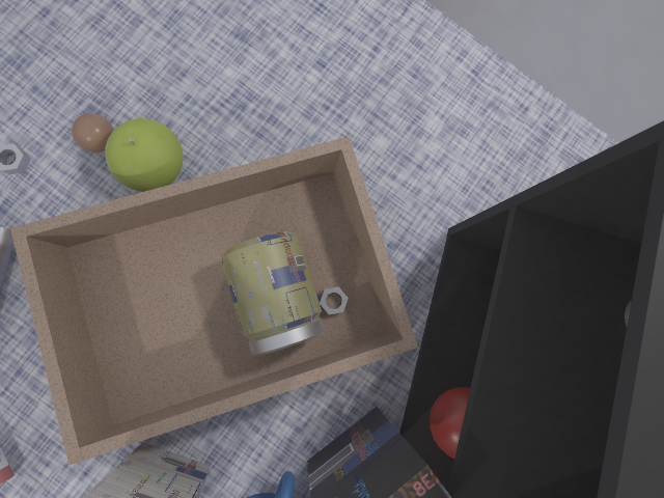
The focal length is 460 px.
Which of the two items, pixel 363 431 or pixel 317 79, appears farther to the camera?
pixel 317 79

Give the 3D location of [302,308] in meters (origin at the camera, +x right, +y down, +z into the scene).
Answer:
(-0.026, 0.052, 0.400)

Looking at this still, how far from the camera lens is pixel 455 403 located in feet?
1.365

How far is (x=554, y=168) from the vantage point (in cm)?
51.7

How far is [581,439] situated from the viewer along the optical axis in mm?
326

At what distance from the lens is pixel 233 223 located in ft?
1.554

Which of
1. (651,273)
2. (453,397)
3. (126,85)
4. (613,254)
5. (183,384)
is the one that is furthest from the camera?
(126,85)

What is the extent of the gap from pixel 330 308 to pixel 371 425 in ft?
0.380

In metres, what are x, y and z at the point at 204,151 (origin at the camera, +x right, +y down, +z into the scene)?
(-0.134, -0.102, 0.483)

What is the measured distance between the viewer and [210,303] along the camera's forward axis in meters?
0.461

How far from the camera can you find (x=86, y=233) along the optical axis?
1.414 feet

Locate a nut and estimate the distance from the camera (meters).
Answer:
(341, 297), 0.461 meters

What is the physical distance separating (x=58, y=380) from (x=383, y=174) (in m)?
0.357

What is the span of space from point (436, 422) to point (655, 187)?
28.9 cm

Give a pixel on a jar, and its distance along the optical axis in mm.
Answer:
(272, 292), 394 mm

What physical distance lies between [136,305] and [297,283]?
0.173 metres

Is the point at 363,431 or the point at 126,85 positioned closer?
the point at 363,431

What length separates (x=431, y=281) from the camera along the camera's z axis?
488 mm

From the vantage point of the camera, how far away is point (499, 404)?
1.061 ft

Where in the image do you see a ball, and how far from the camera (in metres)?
[91, 132], 0.439 metres
